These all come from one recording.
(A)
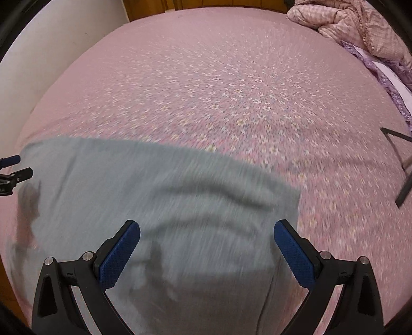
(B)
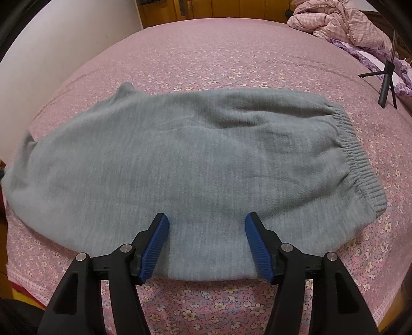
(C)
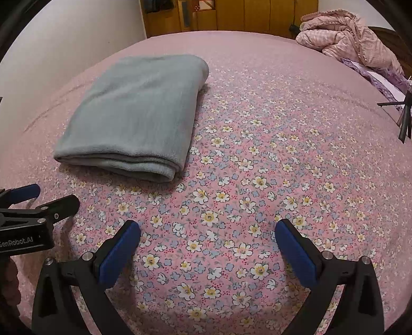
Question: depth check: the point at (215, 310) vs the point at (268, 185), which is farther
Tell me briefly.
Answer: It's the point at (268, 185).

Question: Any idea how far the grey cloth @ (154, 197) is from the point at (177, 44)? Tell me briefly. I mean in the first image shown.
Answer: Roughly 36.7 centimeters.

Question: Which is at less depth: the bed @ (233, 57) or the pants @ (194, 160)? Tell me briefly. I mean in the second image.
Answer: The pants is closer to the camera.

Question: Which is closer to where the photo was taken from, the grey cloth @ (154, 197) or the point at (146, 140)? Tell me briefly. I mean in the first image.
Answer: That would be the grey cloth @ (154, 197).

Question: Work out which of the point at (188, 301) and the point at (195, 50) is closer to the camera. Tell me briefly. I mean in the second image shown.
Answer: the point at (188, 301)

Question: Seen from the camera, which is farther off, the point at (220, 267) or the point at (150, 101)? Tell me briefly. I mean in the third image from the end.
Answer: I think the point at (150, 101).

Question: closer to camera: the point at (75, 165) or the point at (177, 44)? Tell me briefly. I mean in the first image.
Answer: The point at (75, 165) is in front.

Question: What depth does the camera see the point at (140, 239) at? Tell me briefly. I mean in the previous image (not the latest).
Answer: I'd estimate 7.8 centimeters.

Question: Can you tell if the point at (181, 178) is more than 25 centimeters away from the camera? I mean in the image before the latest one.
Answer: No

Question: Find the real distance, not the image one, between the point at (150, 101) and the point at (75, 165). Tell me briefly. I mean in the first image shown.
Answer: roughly 14.1 centimeters

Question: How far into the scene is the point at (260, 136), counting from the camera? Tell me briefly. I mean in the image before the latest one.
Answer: Close to 13.0 centimeters.

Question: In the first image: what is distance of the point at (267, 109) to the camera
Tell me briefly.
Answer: About 18.8 centimeters from the camera.

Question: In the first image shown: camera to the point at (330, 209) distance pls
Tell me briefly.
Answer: 12.6 centimeters, roughly.

